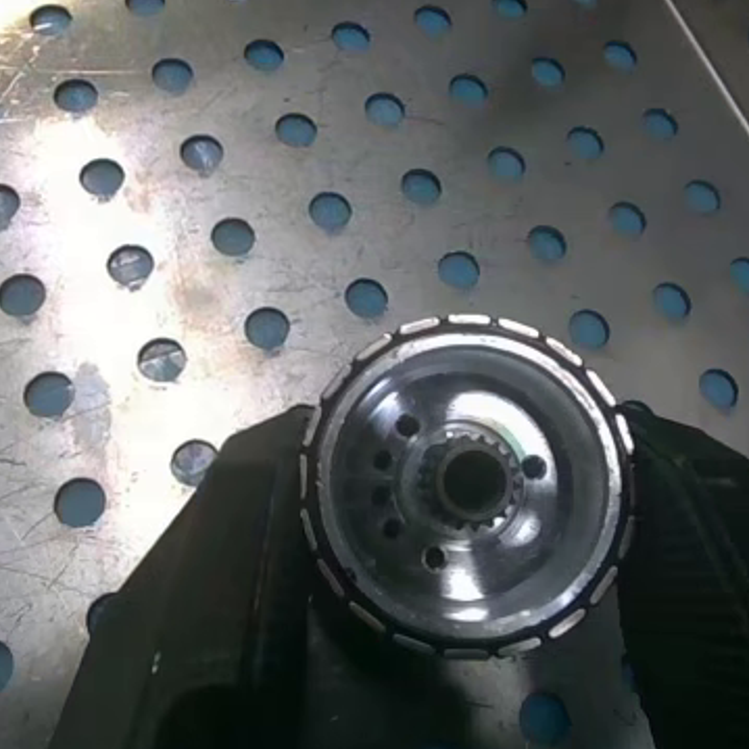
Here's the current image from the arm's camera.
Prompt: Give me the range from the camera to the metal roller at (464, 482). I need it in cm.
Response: 9.4 cm

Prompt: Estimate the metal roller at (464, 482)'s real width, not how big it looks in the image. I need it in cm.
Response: 3.6 cm

